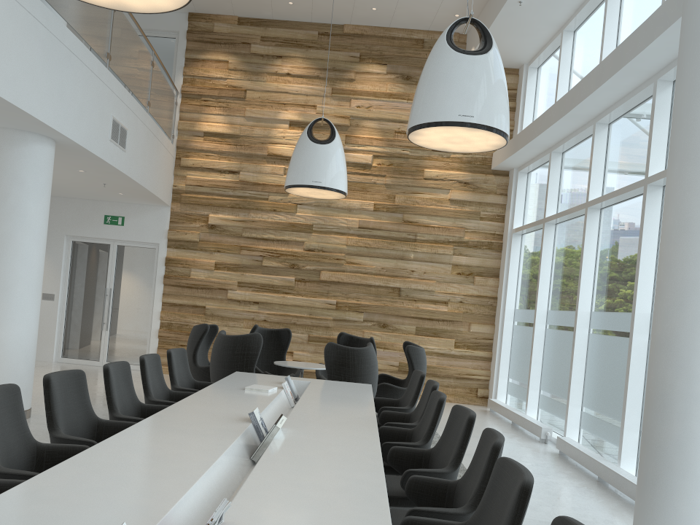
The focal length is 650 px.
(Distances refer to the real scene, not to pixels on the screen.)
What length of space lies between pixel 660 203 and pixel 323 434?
4.63 m

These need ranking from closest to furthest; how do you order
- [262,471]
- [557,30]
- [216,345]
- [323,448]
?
[262,471] < [323,448] < [216,345] < [557,30]

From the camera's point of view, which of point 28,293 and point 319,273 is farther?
point 319,273

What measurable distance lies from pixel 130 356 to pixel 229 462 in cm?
941

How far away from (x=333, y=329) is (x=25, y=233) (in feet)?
19.6

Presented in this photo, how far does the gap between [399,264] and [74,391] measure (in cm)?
807

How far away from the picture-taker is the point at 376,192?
11954 millimetres

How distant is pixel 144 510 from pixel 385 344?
9444mm

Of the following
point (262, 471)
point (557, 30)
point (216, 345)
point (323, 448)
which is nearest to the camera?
point (262, 471)

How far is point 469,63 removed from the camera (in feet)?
17.5

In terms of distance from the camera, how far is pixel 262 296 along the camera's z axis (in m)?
11.9

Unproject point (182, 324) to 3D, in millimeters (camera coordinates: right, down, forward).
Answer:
(-3103, 1145, 11974)

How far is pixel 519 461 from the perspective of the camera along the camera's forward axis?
7.20m

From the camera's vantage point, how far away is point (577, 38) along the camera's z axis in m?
9.95

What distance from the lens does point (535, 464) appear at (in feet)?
23.4

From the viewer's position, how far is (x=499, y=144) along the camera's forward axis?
18.5ft

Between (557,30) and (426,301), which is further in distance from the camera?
(426,301)

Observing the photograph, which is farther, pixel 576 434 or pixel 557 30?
pixel 557 30

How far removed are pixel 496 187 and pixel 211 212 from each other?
524cm

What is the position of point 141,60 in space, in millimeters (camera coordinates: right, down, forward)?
(-3015, -2900, 9606)

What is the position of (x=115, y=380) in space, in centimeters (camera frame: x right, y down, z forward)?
(-177, 90, 486)

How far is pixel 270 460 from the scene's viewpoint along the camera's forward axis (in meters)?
3.30

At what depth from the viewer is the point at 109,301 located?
1212 cm
